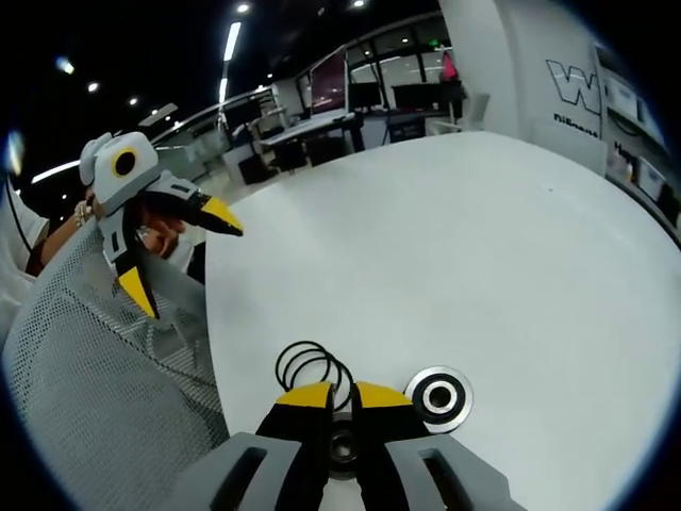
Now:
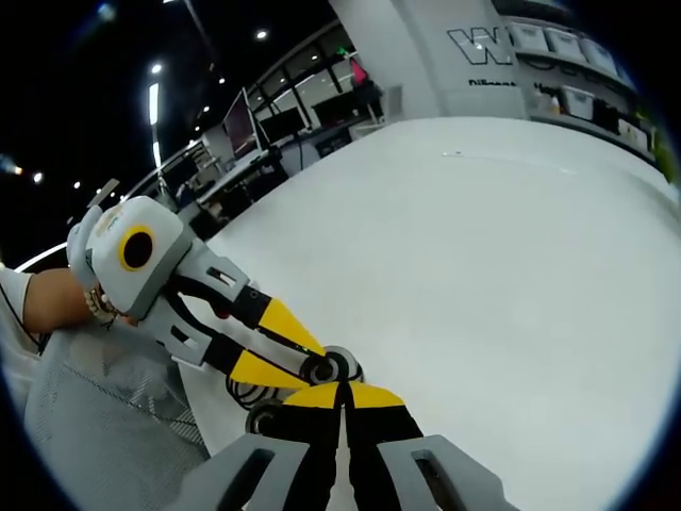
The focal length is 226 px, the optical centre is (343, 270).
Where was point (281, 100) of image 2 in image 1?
[359, 72]
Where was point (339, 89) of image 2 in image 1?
[424, 79]
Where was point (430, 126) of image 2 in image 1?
[516, 147]
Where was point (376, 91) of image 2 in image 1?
[461, 91]
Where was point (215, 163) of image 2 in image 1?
[279, 113]
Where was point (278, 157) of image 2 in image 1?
[359, 124]
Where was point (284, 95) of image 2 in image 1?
[364, 68]
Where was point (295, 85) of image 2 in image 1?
[379, 61]
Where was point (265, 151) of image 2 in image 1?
[351, 114]
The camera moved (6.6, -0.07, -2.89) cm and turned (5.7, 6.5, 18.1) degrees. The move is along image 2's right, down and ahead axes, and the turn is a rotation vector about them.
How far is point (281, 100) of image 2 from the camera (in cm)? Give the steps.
Match in image 1: (359, 72)
Lens distortion: too large to triangulate
Estimated depth ≈ 329.0 cm
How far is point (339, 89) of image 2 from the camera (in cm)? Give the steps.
Match in image 1: (424, 79)
Lens distortion: too large to triangulate
Estimated depth ≈ 263.8 cm
